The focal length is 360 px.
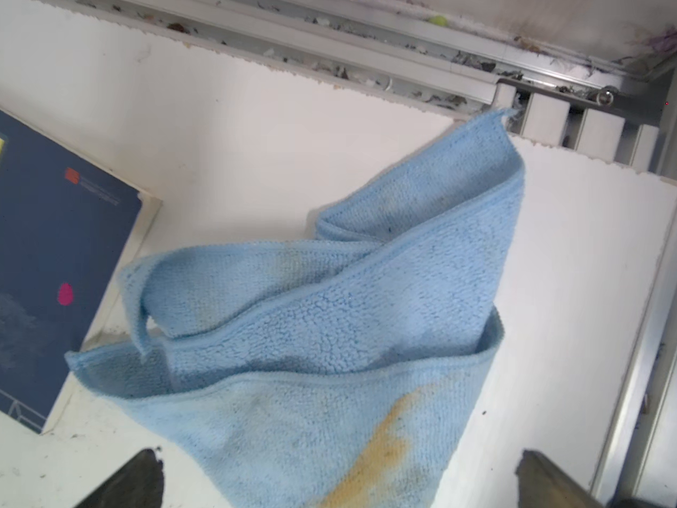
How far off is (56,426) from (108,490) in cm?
15.1

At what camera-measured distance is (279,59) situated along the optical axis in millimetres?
198

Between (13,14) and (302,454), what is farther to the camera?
(13,14)

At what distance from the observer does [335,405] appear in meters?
0.15

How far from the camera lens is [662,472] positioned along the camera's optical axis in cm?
17.6

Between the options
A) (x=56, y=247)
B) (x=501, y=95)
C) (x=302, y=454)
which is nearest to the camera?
(x=302, y=454)

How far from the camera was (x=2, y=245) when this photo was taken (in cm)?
17.7

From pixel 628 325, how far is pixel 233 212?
0.20 m

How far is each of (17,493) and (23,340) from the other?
0.08 metres

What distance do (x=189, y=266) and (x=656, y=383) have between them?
8.99 inches

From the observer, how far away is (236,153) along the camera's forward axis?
18.3 centimetres

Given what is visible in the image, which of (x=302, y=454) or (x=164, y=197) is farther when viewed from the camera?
(x=164, y=197)

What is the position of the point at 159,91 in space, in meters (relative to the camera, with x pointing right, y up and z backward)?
(-0.092, 0.077, -0.185)

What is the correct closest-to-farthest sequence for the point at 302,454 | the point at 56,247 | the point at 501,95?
the point at 302,454 < the point at 56,247 < the point at 501,95

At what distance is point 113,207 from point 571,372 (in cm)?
23.8

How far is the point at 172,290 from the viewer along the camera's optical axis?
0.15 m

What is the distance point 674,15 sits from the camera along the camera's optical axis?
18.5 cm

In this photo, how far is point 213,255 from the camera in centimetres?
15.5

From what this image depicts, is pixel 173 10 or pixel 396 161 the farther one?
pixel 173 10

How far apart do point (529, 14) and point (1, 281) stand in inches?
12.14

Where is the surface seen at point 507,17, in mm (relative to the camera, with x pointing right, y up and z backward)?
(95, 124, -209)

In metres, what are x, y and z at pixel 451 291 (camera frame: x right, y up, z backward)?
(0.051, -0.016, -0.164)

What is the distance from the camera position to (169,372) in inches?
6.36
